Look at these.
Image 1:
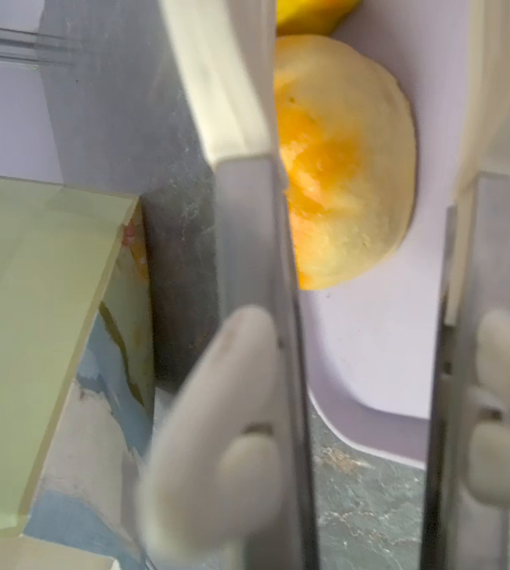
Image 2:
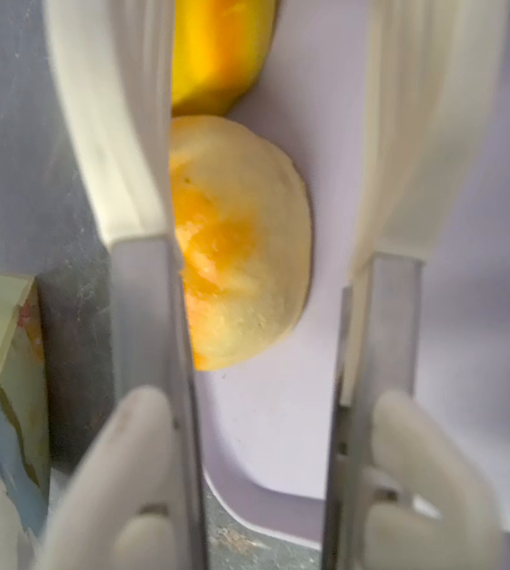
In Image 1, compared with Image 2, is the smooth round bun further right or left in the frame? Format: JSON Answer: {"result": "right"}
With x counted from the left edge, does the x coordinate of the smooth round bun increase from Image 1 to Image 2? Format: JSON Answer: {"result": "no"}
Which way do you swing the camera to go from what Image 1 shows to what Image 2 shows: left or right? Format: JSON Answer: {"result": "right"}
